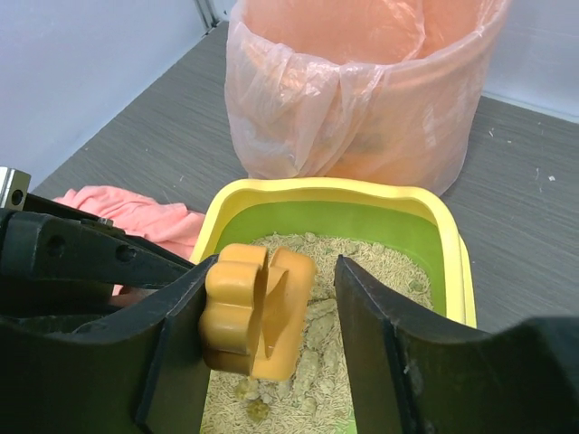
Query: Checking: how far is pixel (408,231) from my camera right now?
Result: 40 centimetres
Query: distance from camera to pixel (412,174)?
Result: 35 centimetres
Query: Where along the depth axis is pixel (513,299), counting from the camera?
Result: 39 centimetres
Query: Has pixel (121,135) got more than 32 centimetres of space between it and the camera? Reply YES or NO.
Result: YES
